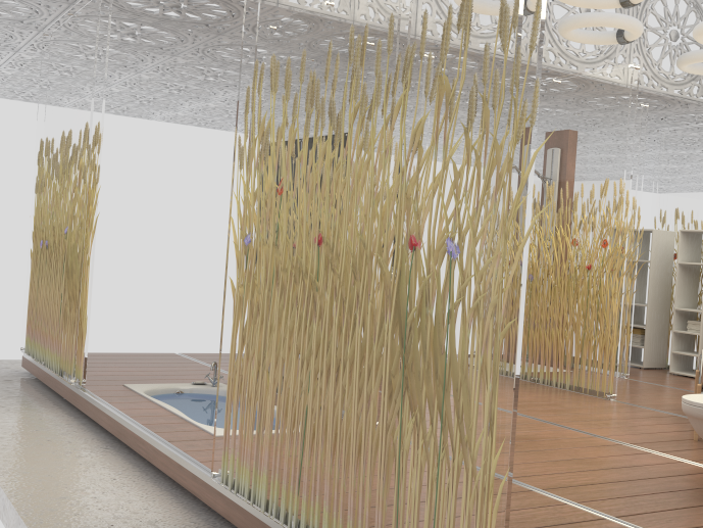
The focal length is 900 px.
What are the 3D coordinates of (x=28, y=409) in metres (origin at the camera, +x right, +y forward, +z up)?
(-2.08, 5.99, -0.94)

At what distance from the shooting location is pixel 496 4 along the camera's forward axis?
7.49 feet

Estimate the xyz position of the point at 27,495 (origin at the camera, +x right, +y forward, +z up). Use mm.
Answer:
(-1399, 4009, -1002)

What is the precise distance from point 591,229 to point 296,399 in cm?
458

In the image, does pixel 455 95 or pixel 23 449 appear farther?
pixel 23 449

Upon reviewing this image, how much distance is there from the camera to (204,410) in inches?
222

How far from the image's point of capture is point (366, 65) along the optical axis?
2.85 meters

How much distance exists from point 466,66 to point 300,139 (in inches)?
38.7

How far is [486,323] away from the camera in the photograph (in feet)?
7.37

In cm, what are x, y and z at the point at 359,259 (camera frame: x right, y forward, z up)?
(3, 282, 1)

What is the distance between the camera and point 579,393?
23.5ft

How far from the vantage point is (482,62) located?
232 cm

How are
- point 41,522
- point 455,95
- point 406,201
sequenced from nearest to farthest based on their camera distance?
point 455,95
point 406,201
point 41,522

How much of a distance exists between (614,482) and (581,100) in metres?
3.99

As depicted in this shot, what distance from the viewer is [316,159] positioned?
3112 mm

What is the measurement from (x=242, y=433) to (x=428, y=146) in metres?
1.54

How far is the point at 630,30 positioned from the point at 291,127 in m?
5.00

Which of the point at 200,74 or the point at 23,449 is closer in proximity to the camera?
the point at 23,449

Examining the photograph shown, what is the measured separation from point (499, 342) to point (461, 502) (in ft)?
1.41

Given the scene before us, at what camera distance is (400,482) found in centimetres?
254

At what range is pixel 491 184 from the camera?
2261mm

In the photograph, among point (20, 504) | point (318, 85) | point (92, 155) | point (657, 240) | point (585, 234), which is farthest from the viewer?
point (657, 240)

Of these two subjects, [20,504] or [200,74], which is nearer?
[20,504]
